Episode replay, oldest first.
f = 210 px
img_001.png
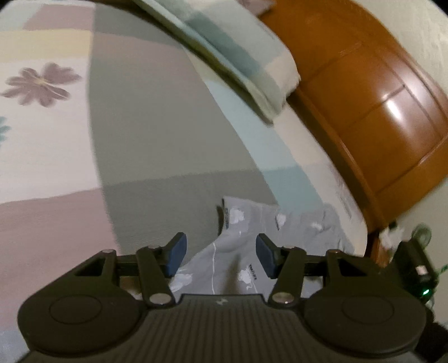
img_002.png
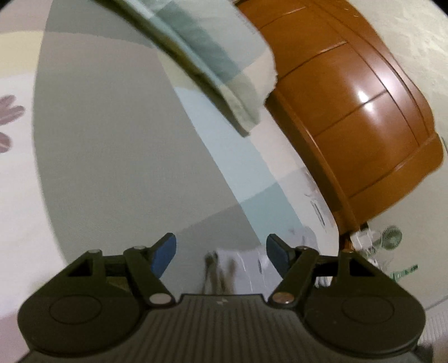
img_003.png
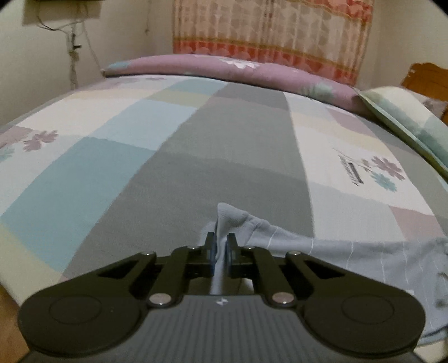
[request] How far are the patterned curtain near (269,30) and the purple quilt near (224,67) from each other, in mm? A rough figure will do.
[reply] 1687
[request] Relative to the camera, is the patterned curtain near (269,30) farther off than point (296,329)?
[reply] Yes
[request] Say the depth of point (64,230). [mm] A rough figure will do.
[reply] 180
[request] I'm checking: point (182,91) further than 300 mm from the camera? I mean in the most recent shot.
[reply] Yes
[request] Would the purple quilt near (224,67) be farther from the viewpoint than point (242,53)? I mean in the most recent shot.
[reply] No
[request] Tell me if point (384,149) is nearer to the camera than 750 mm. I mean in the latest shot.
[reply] Yes
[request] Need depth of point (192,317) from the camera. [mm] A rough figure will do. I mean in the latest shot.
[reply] 50
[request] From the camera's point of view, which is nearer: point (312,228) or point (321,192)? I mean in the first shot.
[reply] point (312,228)
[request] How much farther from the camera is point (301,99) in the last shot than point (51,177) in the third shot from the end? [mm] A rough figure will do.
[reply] 626
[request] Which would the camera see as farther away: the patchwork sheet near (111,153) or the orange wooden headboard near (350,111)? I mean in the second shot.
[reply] orange wooden headboard
